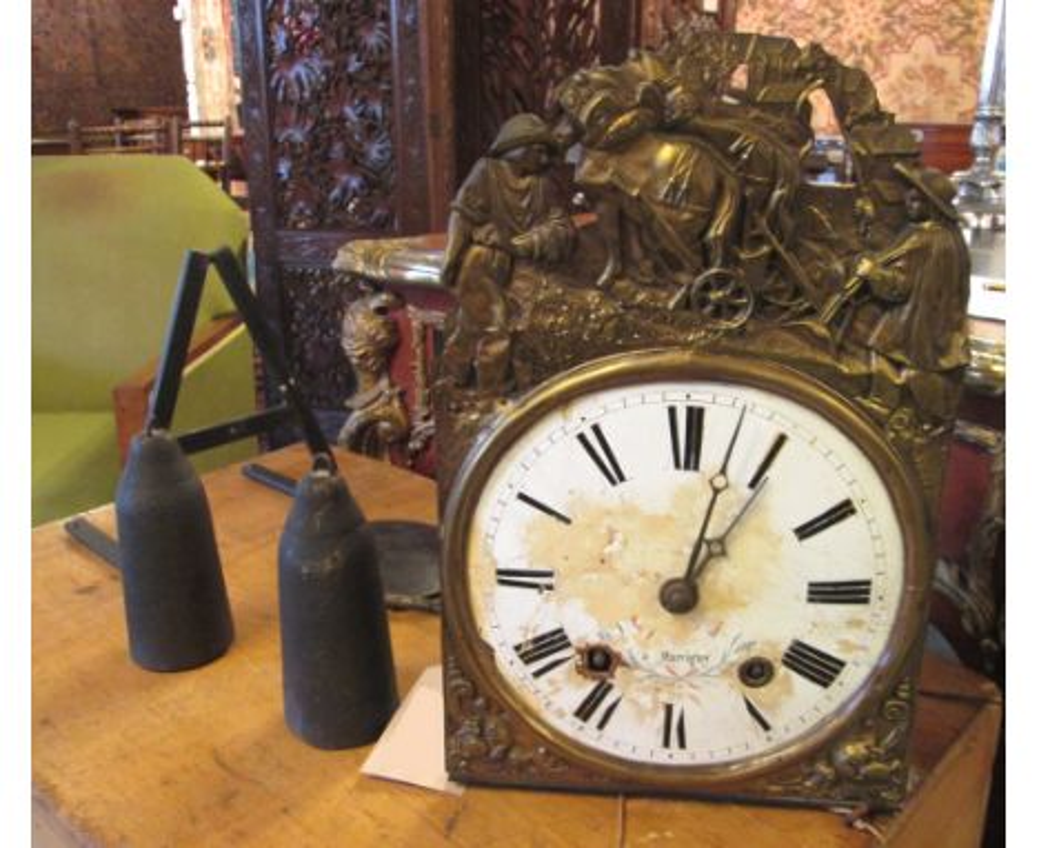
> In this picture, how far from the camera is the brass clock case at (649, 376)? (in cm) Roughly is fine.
Close to 76 centimeters.
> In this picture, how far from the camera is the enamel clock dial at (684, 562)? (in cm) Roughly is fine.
78 centimeters, roughly.
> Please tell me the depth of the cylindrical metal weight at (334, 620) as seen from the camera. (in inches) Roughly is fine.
Somewhere near 33 inches.
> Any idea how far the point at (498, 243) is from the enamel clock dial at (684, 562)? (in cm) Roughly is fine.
Around 20 centimeters, point to point.
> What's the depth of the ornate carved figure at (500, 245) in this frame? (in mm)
Estimated at 759 millimeters.
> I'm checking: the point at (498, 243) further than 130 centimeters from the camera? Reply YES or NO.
NO
